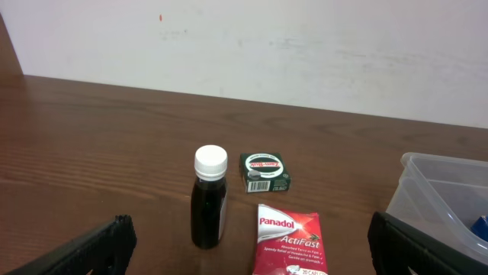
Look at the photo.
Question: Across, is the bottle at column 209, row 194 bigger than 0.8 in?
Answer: Yes.

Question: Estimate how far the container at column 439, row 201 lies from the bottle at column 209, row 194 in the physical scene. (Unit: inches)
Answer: Around 8.4 in.

